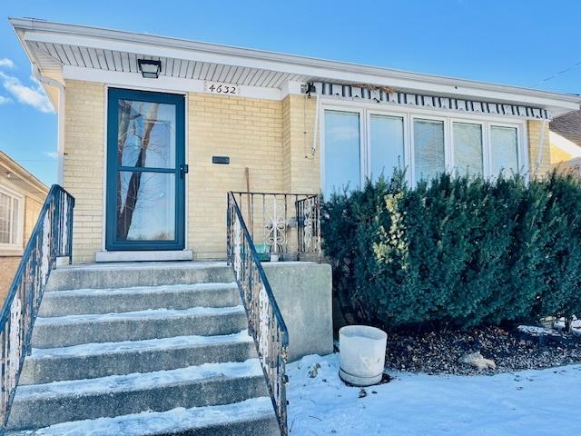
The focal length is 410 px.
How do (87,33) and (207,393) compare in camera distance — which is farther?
(87,33)

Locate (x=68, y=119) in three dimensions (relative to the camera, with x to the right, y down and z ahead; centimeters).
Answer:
(-278, -123, 518)

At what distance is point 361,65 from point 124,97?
10.5 ft

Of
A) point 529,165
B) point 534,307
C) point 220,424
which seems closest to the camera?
point 220,424

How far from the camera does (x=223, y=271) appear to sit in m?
4.06

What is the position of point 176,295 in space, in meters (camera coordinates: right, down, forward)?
(-1.00, 0.68, 3.63)

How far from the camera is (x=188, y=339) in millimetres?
3242

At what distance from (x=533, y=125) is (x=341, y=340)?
5707 millimetres

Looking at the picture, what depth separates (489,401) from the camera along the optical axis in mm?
3453

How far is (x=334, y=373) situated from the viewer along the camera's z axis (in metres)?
4.05

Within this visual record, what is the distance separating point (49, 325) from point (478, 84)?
6.29 metres

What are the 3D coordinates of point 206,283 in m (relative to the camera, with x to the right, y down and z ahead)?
(-0.80, 0.63, 3.95)

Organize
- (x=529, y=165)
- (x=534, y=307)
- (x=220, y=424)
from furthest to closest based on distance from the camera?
(x=529, y=165)
(x=534, y=307)
(x=220, y=424)

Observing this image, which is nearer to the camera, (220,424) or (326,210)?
(220,424)

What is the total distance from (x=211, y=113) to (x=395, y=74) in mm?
2652

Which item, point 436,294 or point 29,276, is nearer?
point 29,276

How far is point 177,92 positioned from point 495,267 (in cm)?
455

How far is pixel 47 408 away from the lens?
8.41 feet

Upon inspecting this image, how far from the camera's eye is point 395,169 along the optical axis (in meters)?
4.88

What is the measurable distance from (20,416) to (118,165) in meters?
3.48

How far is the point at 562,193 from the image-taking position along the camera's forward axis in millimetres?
5152

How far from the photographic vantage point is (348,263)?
510 cm

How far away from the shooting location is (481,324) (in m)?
5.17
